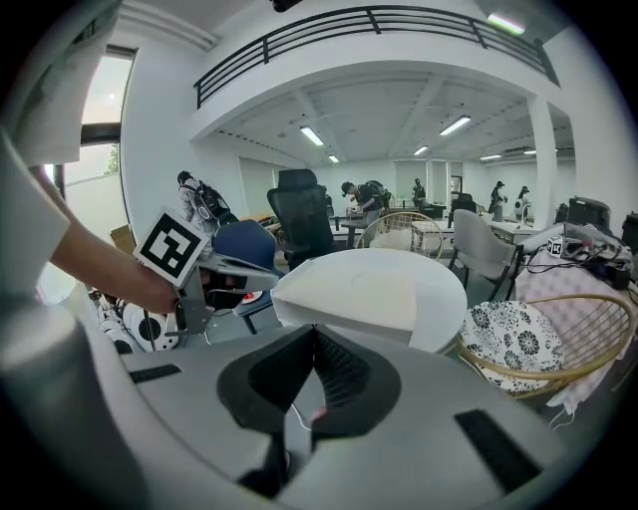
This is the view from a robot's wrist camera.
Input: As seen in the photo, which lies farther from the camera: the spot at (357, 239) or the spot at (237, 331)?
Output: spot at (357, 239)
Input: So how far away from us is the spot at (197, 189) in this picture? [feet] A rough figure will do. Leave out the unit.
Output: 4
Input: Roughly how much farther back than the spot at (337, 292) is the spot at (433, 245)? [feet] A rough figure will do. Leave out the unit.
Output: 4
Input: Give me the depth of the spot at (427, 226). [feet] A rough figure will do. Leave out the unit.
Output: 5
